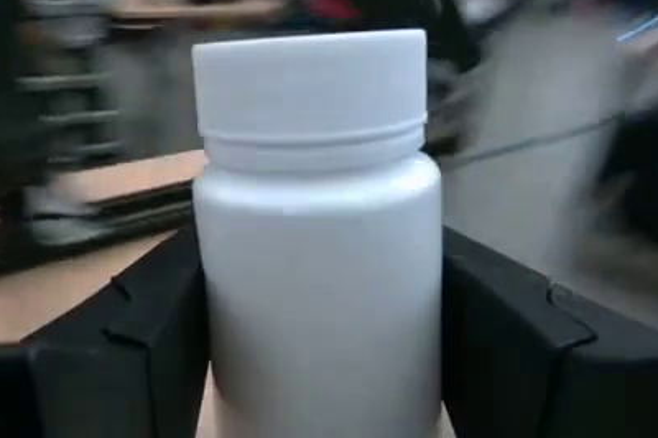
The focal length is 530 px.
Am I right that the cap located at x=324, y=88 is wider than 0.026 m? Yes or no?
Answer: no
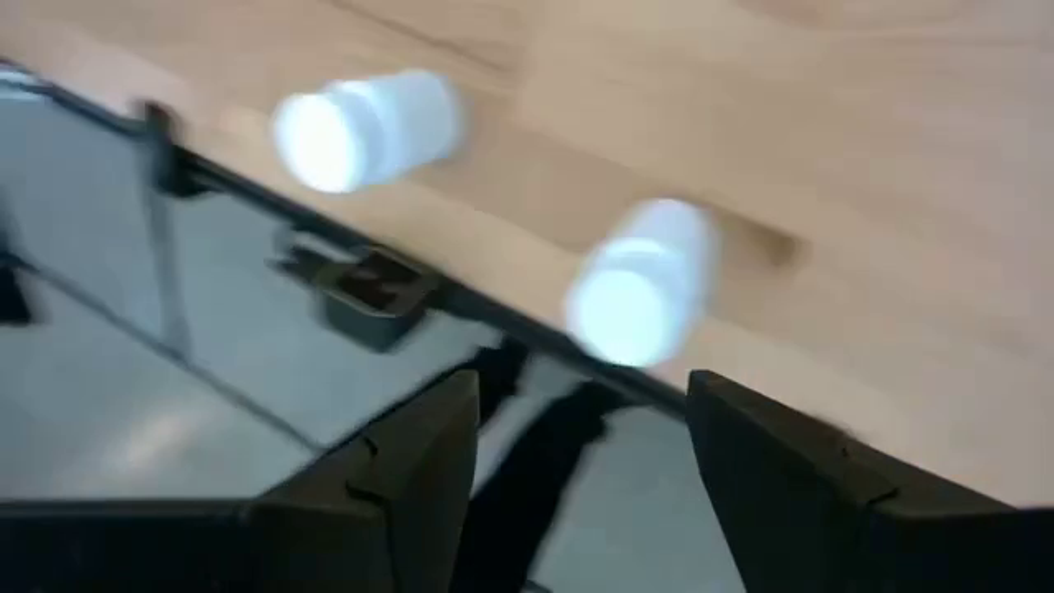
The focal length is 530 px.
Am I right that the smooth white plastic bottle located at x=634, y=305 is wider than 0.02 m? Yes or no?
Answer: yes
